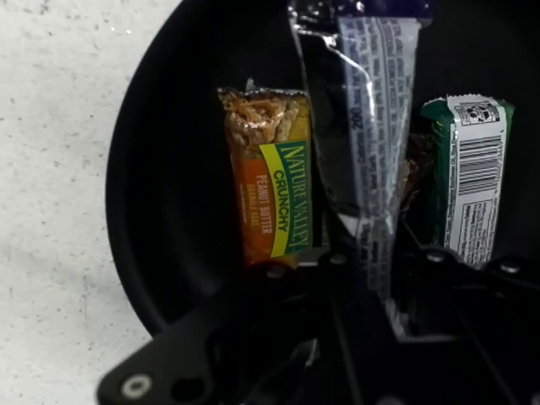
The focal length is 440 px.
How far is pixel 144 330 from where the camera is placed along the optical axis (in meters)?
0.300

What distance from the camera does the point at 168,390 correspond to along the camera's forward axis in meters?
0.083

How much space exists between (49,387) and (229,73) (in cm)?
24.7

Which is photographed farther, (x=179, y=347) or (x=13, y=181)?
(x=13, y=181)

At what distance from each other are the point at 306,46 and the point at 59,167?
0.174 m

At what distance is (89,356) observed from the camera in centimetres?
30.3

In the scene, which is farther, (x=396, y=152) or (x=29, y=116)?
(x=29, y=116)

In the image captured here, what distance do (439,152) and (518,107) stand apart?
0.190 ft

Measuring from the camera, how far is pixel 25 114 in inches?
9.12

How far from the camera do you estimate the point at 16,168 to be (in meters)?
0.243

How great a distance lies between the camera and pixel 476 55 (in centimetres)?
24.1

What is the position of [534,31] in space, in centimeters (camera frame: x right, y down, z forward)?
(14.3, -9.3, 23.3)

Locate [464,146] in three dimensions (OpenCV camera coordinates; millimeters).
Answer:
(107, -31, 240)

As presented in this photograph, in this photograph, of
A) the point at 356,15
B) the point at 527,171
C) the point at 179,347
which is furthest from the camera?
the point at 527,171

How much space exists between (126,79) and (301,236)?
12.4 cm

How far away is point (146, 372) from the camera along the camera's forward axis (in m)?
0.087

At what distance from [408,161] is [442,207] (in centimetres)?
3.7

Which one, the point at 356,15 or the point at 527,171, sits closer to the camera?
the point at 356,15

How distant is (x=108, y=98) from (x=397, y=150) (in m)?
0.163

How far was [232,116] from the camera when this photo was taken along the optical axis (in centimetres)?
22.0

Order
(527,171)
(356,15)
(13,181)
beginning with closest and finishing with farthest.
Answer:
(356,15) → (13,181) → (527,171)

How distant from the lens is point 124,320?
294 millimetres

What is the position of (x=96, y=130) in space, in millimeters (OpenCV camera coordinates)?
(-93, -39, 239)
